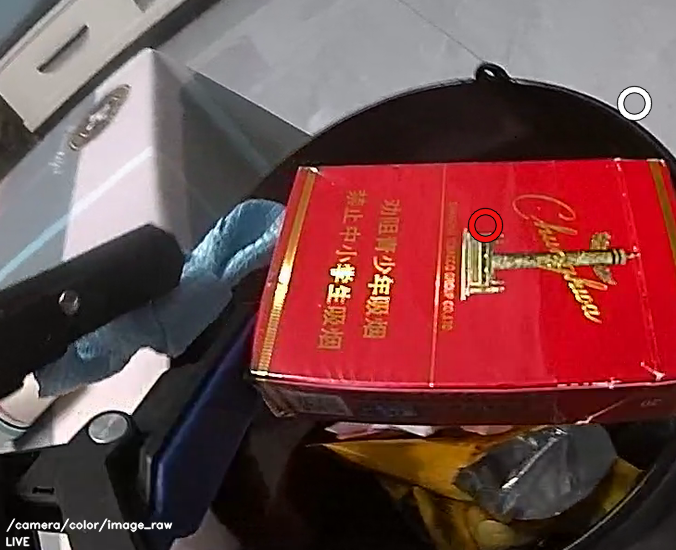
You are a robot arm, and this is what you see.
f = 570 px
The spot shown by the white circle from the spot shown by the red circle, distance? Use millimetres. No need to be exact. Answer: 729 mm
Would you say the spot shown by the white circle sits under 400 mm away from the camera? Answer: No
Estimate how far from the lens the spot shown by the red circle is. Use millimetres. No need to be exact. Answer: 112 mm
